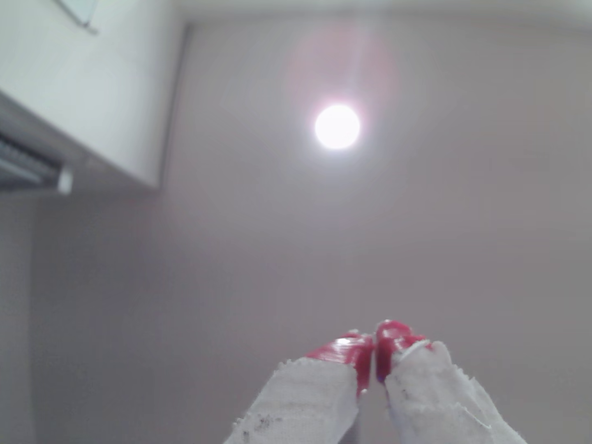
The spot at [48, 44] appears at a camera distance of 91.5 cm.
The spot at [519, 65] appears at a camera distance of 142.4 cm.
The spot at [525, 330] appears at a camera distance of 133.1 cm.
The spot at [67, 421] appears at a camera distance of 165.1 cm.
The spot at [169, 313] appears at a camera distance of 158.5 cm.
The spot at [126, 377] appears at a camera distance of 160.0 cm.
